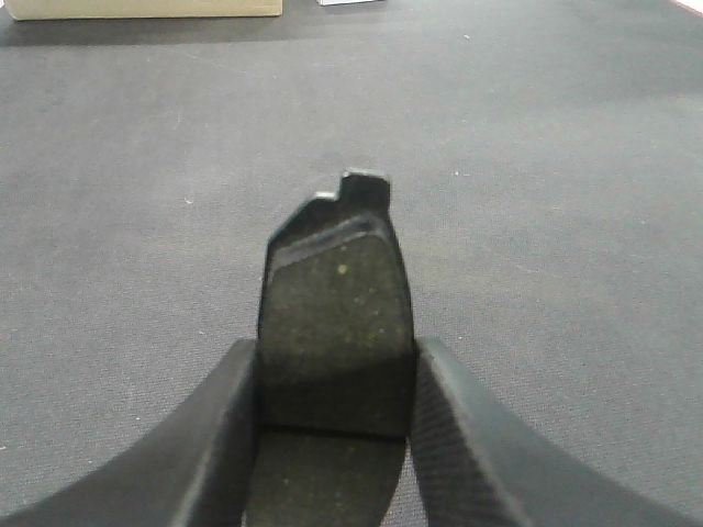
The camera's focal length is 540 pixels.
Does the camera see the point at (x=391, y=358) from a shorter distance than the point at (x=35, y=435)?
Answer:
yes
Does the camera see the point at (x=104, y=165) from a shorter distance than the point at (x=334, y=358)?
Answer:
no
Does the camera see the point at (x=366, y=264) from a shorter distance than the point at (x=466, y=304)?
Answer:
yes
